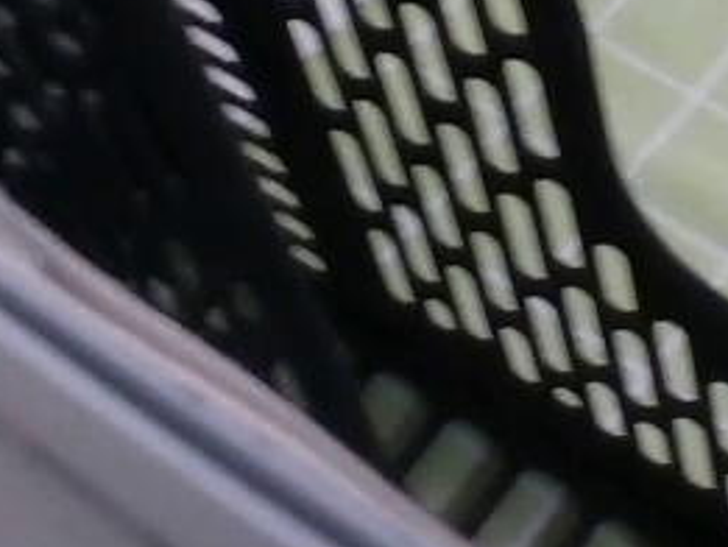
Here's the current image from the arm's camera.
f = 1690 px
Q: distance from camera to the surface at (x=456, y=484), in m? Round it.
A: 0.46
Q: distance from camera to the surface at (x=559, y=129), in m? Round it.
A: 0.36
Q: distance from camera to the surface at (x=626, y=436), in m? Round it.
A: 0.43
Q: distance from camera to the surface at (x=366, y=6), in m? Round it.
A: 0.38
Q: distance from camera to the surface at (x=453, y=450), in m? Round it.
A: 0.47
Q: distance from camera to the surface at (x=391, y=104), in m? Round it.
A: 0.39
